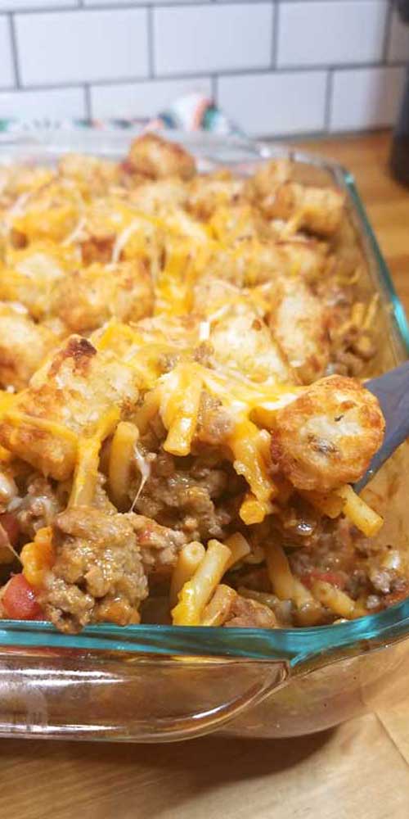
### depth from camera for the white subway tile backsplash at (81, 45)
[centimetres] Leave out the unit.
153.7

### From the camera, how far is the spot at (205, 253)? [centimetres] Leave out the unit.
108.0

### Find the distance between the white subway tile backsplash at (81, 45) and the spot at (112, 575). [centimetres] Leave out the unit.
91.9

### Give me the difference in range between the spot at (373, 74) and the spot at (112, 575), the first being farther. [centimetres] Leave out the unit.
85.1

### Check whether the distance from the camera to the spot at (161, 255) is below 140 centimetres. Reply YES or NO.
YES.

